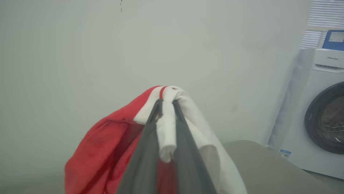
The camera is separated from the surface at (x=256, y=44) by 67.0 cm.
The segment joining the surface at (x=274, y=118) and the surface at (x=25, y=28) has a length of 132.5 cm.
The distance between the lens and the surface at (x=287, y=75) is 74.8 cm.
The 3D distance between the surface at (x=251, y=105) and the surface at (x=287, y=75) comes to 25.9 cm.
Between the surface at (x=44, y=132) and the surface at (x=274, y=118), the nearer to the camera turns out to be the surface at (x=44, y=132).
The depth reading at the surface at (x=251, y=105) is 80.1 cm.
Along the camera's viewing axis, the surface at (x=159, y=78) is 53.4 cm out.
